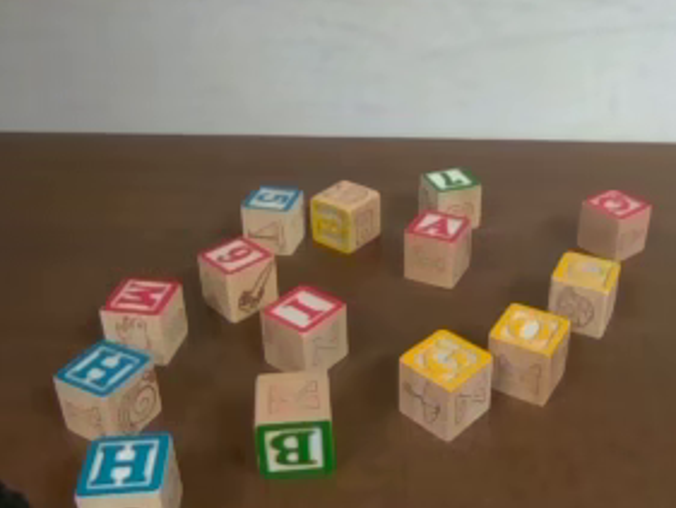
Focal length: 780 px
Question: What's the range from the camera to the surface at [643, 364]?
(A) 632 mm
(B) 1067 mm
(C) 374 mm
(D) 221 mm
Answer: C

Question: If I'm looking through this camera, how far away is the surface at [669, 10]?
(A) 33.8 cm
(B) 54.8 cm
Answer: B

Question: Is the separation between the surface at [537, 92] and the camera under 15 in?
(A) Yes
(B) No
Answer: B

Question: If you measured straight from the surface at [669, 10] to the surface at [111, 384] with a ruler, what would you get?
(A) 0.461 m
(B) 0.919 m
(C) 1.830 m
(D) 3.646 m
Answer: A

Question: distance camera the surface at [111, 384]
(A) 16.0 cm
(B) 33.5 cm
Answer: B

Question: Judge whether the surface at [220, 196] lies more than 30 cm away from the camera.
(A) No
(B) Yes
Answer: B

